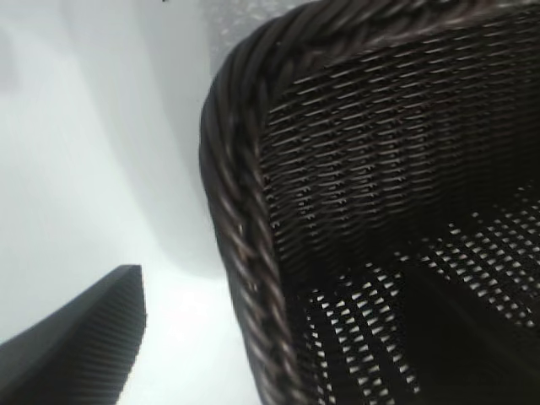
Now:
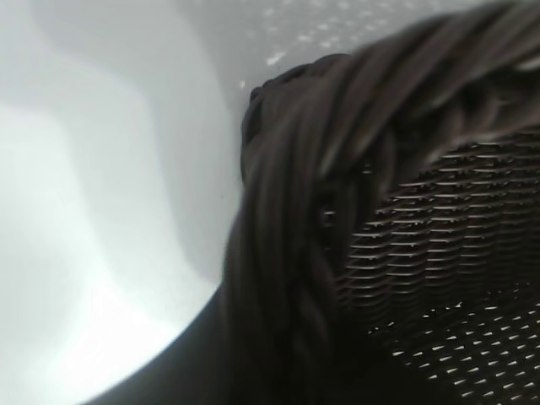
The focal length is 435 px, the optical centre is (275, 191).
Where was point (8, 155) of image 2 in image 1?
[56, 169]
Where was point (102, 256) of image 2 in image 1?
[131, 244]
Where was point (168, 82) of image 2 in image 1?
[169, 101]
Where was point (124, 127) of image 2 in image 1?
[140, 139]
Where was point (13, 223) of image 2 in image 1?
[62, 222]
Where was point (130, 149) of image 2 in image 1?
[145, 156]
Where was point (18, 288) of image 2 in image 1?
[68, 275]
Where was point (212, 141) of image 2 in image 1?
hidden
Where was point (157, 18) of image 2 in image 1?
[157, 56]
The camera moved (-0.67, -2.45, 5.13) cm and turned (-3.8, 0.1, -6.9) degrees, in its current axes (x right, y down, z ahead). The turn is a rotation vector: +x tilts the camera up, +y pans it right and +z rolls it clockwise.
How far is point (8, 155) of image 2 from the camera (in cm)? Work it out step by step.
In image 1: (56, 169)
Lens distortion: small
With the camera's turn undone = (56, 169) rotated by (3.8, -0.1, 6.9) degrees = (59, 113)
Parallax in x = 59 - 8 = 51 px
Pixels from centre = 59 - 275 = -216 px
Depth = (focal length × move right - pixels from centre × move ahead) / parallax = (435 × (-0.67) - (-216) × 5.13) / 51 = (-291.45 - (-1108.08)) / 51 = 816.63 / 51 = 16.0 cm
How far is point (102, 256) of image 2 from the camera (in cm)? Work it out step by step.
In image 1: (131, 244)
Lens distortion: small
With the camera's turn undone = (131, 244) rotated by (3.8, -0.1, 6.9) degrees = (127, 197)
Parallax in y = 197 - 256 = -59 px
Pixels from centre = 197 - 191 = 6 px
Depth = (focal length × move down - pixels from centre × move ahead) / parallax = (435 × (-2.45) - 6 × 5.13) / (-59) = (-1065.75 - 30.78) / (-59) = -1096.53 / (-59) = 18.6 cm
